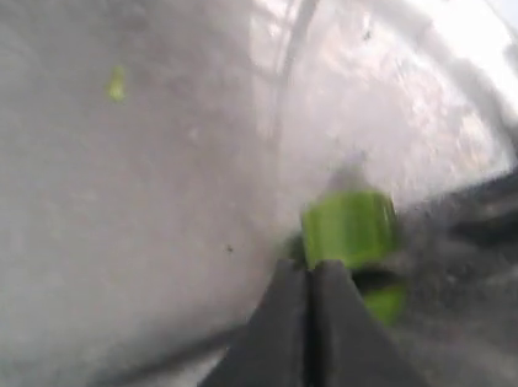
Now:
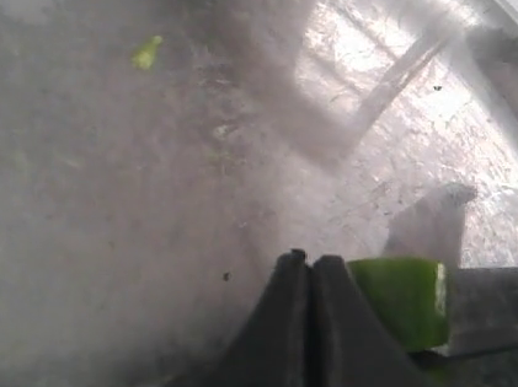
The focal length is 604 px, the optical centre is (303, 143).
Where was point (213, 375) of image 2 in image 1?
on the gripper
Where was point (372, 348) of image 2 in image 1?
on the gripper
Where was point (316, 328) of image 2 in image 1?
on the gripper
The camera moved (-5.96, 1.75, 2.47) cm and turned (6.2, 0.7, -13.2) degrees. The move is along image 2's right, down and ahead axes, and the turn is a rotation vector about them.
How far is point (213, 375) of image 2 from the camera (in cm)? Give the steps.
Same point in image 1: it moves with the camera, so can't triangulate
Estimated depth ≈ 7.7 cm
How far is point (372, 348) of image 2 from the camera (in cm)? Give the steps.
Same point in image 1: it moves with the camera, so can't triangulate
Estimated depth ≈ 8.3 cm
